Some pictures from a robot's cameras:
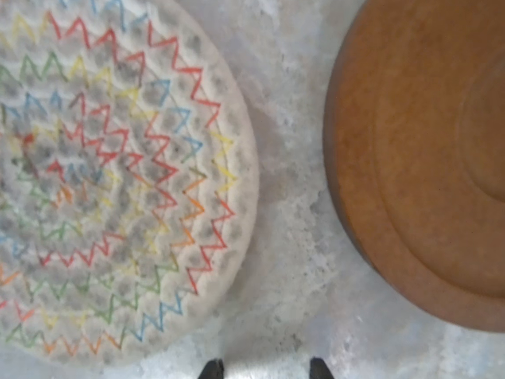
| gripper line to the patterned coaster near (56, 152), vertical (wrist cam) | Up by 6.3 centimeters |
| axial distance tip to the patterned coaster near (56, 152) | 1.4 centimeters |
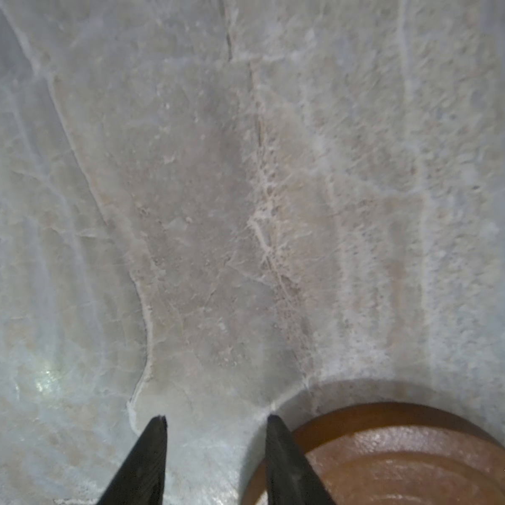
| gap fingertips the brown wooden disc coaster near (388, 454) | 5.7 centimeters |
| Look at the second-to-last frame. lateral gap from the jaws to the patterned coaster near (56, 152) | Left by 5.5 centimeters |
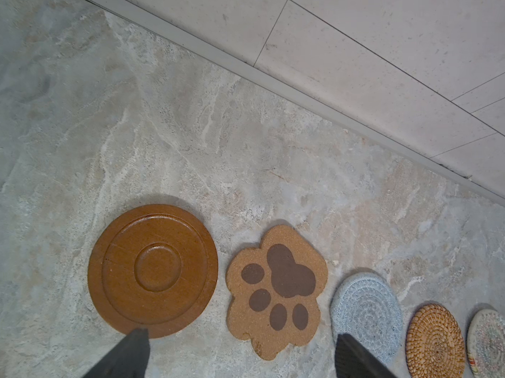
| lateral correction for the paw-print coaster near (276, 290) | Right by 3.3 centimeters |
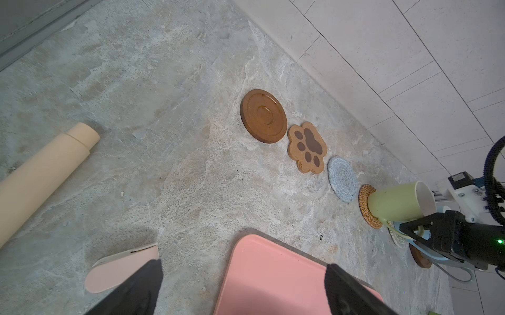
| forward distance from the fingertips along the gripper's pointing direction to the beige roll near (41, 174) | 8.6 centimeters |
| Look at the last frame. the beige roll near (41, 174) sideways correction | Left by 19.8 centimeters |
